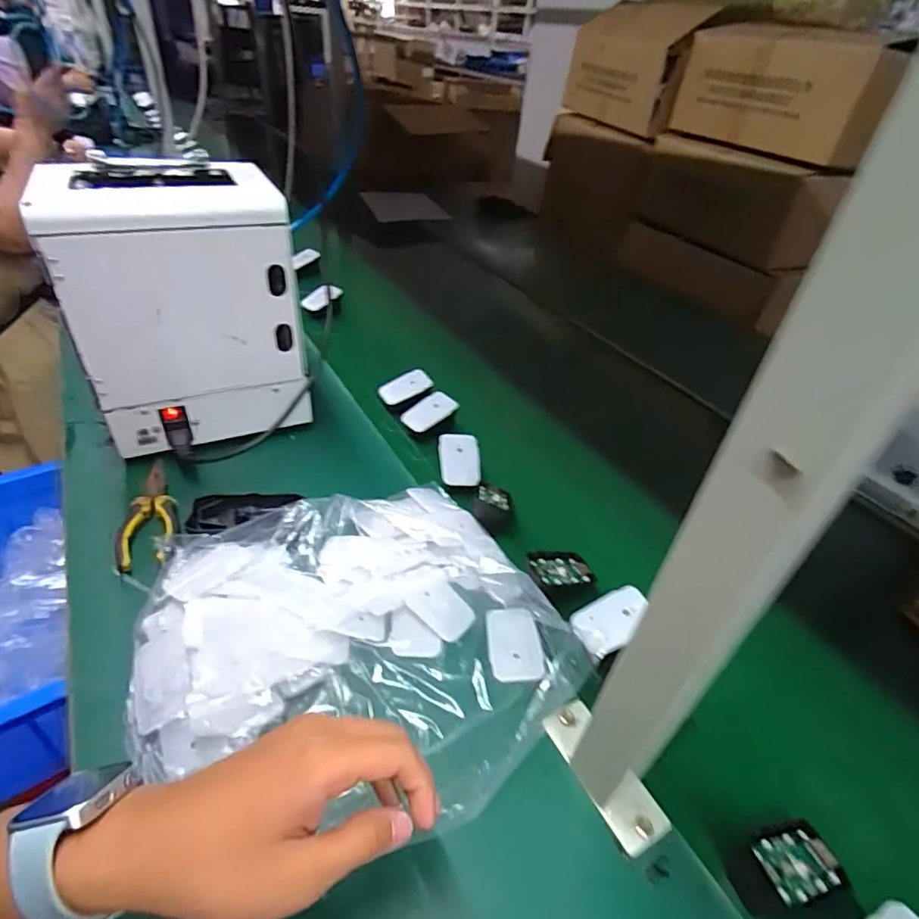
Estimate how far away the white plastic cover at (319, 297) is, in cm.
95.5
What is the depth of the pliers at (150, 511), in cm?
53.3
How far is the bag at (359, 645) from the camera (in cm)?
44.1
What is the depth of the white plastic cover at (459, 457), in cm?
62.6
